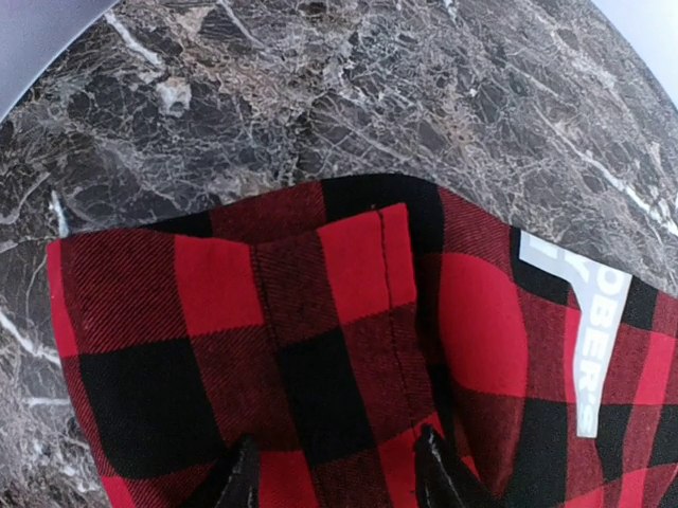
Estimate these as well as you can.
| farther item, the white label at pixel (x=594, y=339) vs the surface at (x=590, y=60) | The surface at (x=590, y=60). |
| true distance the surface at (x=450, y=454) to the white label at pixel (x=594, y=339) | 10.1 cm. |
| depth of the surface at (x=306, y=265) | 9.1 cm. |
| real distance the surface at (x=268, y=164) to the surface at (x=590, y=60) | 18.7 cm. |
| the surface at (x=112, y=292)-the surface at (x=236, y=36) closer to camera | The surface at (x=112, y=292). |
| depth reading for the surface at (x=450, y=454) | 7.4 cm. |
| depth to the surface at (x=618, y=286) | 12.8 cm. |
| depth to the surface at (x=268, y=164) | 11.3 cm. |
